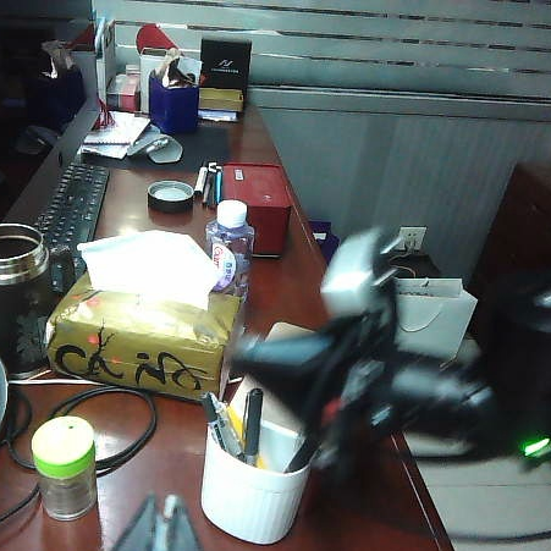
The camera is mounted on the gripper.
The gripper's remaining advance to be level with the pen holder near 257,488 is 9.6 inches.
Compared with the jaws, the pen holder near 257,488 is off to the right.
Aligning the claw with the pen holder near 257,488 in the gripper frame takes 1.6 inches to the right and 10.5 inches down.
